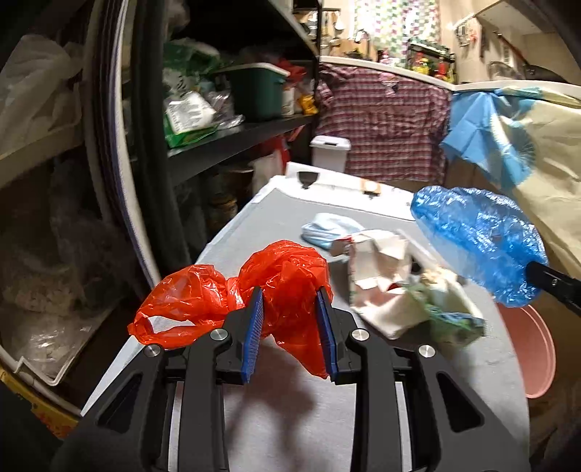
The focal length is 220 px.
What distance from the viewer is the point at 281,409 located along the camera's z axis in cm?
14.9

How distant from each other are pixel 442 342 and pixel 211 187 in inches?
25.02

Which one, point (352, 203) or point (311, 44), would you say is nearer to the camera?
point (352, 203)

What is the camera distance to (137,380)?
0.163ft

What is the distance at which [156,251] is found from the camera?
0.257m

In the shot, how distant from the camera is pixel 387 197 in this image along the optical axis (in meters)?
0.513

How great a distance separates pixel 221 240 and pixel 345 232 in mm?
193

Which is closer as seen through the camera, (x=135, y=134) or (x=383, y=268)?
(x=135, y=134)

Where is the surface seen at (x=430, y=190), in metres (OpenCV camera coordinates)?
(0.127, -0.042, 0.172)

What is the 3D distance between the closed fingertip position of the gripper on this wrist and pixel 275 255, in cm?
2.5

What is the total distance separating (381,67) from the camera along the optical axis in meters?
0.890

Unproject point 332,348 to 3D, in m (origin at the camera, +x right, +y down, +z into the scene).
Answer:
(0.015, 0.040, 0.073)

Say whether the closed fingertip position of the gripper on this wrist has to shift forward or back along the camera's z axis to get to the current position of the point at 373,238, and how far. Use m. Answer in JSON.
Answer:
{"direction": "forward", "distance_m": 0.121}

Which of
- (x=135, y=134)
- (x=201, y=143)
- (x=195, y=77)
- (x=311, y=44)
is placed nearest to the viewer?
(x=135, y=134)

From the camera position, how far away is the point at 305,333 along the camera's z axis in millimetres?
123

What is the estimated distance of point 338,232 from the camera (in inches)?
13.48

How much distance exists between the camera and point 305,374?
0.590 ft

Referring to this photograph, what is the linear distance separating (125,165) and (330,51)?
1851mm

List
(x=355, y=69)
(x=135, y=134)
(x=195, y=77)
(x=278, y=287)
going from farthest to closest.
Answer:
1. (x=355, y=69)
2. (x=195, y=77)
3. (x=135, y=134)
4. (x=278, y=287)

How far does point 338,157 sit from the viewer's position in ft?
3.411

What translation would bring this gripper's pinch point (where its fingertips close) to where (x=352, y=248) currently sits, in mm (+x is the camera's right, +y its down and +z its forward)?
(71, -21, 119)

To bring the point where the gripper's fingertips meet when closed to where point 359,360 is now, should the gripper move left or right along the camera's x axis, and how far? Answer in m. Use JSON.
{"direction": "right", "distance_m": 0.024}

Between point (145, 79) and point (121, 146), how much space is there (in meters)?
0.076

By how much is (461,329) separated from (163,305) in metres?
0.255

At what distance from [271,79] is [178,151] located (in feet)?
1.372

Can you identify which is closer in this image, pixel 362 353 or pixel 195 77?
pixel 362 353

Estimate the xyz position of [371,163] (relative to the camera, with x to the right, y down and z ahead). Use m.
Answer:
(0.473, -0.427, 1.200)
